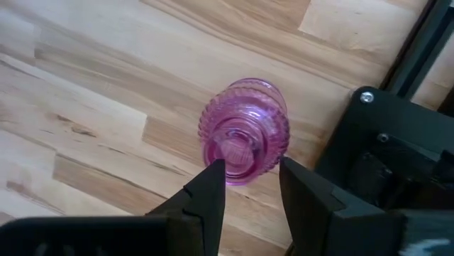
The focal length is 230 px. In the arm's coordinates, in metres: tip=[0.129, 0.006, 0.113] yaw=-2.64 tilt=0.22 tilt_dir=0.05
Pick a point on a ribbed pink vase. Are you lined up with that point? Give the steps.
Ribbed pink vase: at (244, 131)
Where the gripper would land: (256, 156)
Gap right in the image ≈ -0.007 m
Gap up in the image ≈ 0.013 m
Image right, in the arm's axes = (cos(yaw), sin(yaw)) = (cos(-2.64), sin(-2.64)) = (-0.877, -0.481)
Image up, in the arm's axes = (-sin(yaw), cos(yaw)) = (0.481, -0.877)
Move = gap right × image right + gap up × image up = -0.007 × (-0.877, -0.481) + 0.013 × (0.481, -0.877) = (0.012, -0.008) m
New position = tip + move = (0.129, 0.006) + (0.012, -0.008) = (0.141, -0.002) m
Distance to move = √(0.012² + (-0.008)²) = 0.014 m
Lined up (within 0.02 m)? 0.014 < 0.02, so yes
